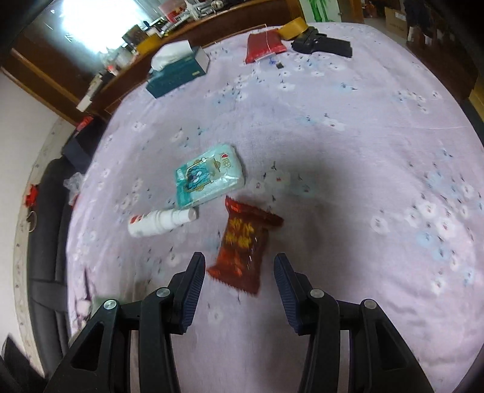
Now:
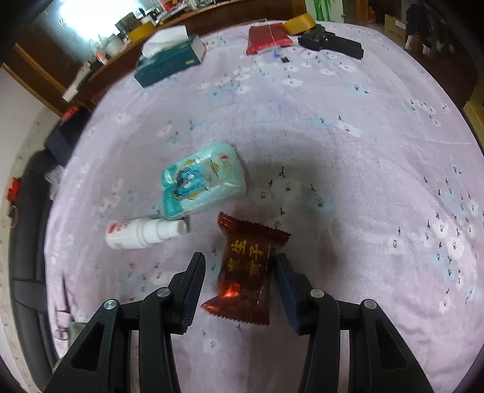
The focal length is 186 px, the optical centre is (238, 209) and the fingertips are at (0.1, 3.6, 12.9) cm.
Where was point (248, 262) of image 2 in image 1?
[240, 235]
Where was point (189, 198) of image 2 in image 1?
[197, 189]
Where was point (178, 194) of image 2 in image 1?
[189, 188]
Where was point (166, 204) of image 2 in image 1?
[179, 196]
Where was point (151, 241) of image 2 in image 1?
[167, 227]
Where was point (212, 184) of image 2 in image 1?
[215, 178]
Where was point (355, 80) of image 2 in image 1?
[344, 78]
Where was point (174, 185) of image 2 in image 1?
[185, 180]
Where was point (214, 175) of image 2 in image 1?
[217, 170]
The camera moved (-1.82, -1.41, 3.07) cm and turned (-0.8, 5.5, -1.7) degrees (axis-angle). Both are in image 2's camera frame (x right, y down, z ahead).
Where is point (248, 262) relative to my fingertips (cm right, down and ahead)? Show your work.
In image 1: (240, 235)
Lens distortion: small
With the camera's turn undone = (240, 235) rotated by (0.8, -5.5, 1.7) degrees = (221, 232)
Disparity in y = 232 - 262 = -30 px
Pixels from centre = 232 - 209 = 23 px
Depth = (focal length * move down - pixels from centre * move ahead) / disparity = (186 * (-1.41) - 23 * 3.07) / (-30) = (-262.26 - 70.61) / (-30) = -332.87 / (-30) = 11.1 cm
Right of the camera = (x - centre x) * depth / focal length = (248 - 238) * 11.1 / 186 = 0.6 cm
Down from the camera = (y - centre y) * depth / focal length = (262 - 209) * 11.1 / 186 = 3.2 cm
From the fingertips = (right, down, depth) - fingertips = (0.6, 3.2, 11.1) - (0.1, 3.6, 12.9) = (0.5, -0.4, -1.8) cm
Would the fingertips close on that exact spot? yes
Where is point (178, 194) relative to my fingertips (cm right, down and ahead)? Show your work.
In image 1: (189, 188)
Lens distortion: small
With the camera's turn undone = (189, 188) rotated by (0.8, -5.5, 1.7) degrees = (170, 183)
Disparity in y = 183 - 194 = -11 px
Pixels from centre = 183 - 209 = -26 px
Depth = (focal length * move down - pixels from centre * move ahead) / disparity = (186 * (-1.41) - (-26) * 3.07) / (-11) = (-262.26 - (-79.82)) / (-11) = -182.44 / (-11) = 16.6 cm
Right of the camera ≈ -5.5 cm
Down from the camera ≈ -1.3 cm
From the fingertips = (right, down, depth) - fingertips = (-5.5, -1.3, 16.6) - (0.1, 3.6, 12.9) = (-5.6, -4.9, 3.7) cm
Would the fingertips close on that exact spot? no
